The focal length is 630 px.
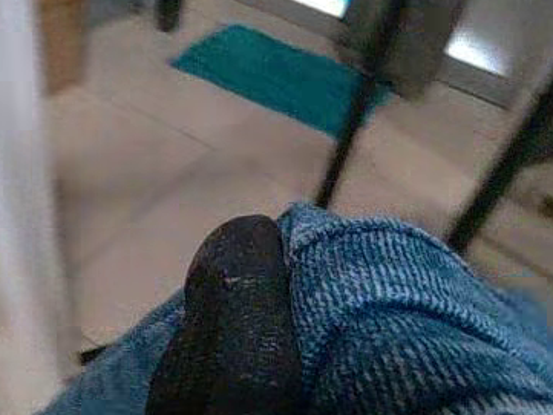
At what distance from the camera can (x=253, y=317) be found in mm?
65

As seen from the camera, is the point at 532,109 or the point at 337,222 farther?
the point at 532,109

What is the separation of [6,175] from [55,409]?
0.39 m

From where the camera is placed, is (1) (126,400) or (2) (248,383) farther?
(1) (126,400)

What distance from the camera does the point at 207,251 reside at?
8.3cm

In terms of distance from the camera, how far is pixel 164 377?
6.4cm

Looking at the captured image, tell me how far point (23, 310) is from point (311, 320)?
53.2 centimetres

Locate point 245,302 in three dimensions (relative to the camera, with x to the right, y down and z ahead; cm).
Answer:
(-0.3, 1.0, 6.7)

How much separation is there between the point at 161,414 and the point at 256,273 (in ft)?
0.06

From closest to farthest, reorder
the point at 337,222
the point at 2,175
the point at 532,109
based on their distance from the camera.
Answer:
1. the point at 337,222
2. the point at 2,175
3. the point at 532,109

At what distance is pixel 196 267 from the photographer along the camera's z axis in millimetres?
82

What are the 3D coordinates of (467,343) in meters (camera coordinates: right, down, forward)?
(0.019, 0.013, 0.062)

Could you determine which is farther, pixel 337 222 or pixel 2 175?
pixel 2 175

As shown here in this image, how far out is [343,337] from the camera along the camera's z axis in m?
0.06

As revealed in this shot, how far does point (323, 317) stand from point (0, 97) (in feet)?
1.43

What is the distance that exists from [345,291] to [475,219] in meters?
0.62

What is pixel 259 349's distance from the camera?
2.42 inches

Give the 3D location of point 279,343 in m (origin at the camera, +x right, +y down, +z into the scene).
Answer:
(0.000, 0.014, 0.063)

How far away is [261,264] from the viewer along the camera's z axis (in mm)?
74

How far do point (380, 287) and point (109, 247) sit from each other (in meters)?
0.96

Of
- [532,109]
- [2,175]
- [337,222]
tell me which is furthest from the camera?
[532,109]

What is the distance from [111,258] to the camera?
97.2 cm

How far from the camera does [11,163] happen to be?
0.48 metres
